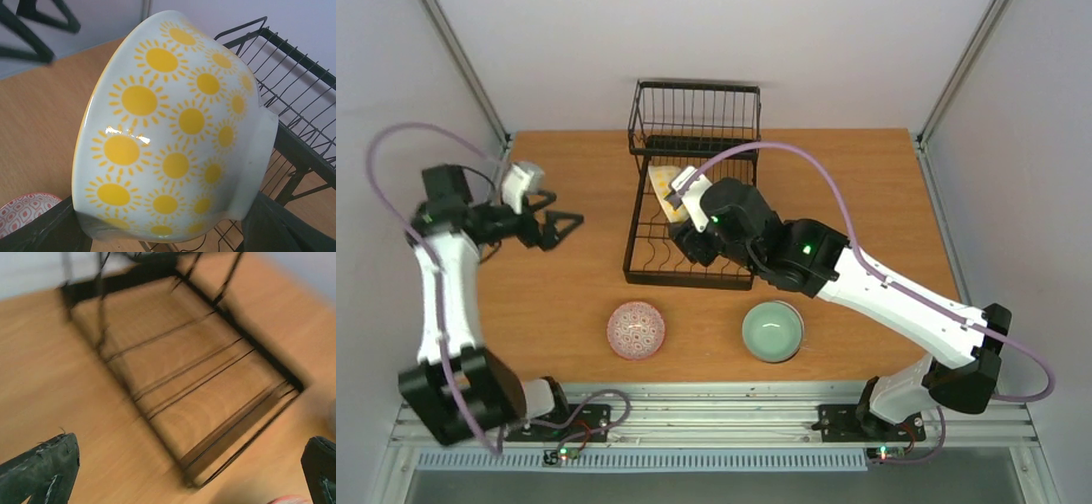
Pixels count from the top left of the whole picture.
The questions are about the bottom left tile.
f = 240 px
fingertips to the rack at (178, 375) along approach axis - 30.9 cm
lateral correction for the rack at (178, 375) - 2.4 cm to the left
